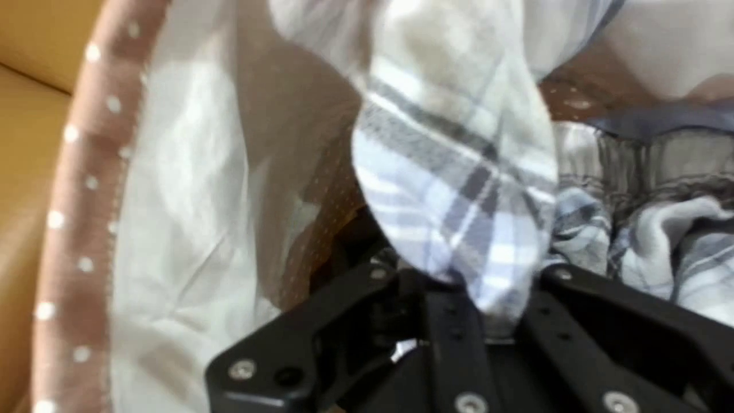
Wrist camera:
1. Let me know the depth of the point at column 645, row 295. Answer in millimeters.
Estimated at 111 mm.
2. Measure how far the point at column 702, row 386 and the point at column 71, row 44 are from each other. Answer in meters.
Around 0.891 m.
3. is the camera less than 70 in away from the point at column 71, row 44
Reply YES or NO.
YES
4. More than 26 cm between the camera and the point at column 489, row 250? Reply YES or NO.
NO
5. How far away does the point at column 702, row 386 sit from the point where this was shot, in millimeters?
The point at column 702, row 386 sits about 90 mm away.
